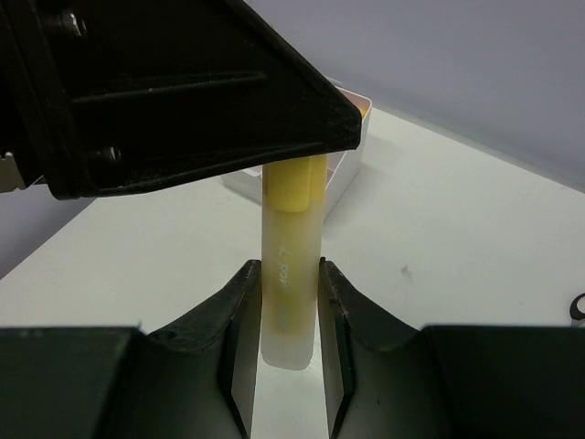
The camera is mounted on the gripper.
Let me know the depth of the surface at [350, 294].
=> 103 mm
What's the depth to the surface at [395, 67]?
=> 611 mm
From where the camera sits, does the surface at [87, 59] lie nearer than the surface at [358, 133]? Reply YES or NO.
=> YES
